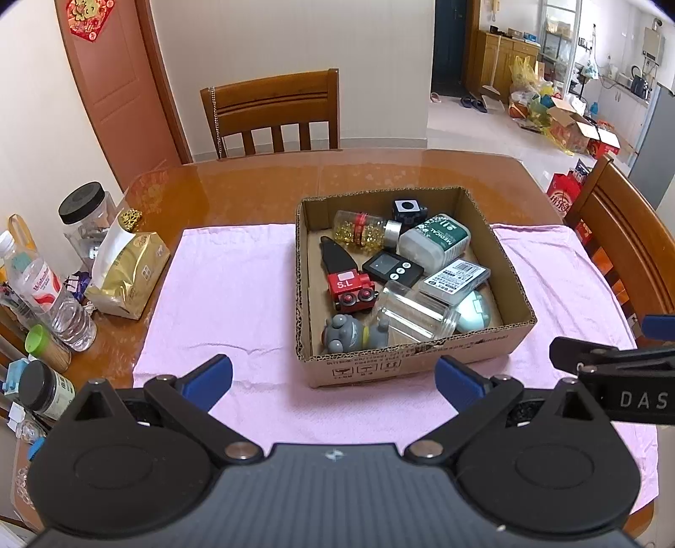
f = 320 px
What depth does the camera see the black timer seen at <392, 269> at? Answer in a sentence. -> From the viewpoint of this photo, the black timer seen at <392, 269> is 0.397 m away.
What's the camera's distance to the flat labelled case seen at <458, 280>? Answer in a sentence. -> The distance between the lens and the flat labelled case seen at <458, 280> is 0.360 m.
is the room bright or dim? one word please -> bright
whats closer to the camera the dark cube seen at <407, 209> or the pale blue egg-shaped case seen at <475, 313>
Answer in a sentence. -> Of the dark cube seen at <407, 209> and the pale blue egg-shaped case seen at <475, 313>, the lower depth value goes to the pale blue egg-shaped case.
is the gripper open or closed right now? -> it's open, with its two fingers spread apart.
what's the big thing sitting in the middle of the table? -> it's an open cardboard box.
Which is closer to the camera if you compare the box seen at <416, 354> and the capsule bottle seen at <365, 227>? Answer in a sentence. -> In the depth comparison of the box seen at <416, 354> and the capsule bottle seen at <365, 227>, the closer one is the box.
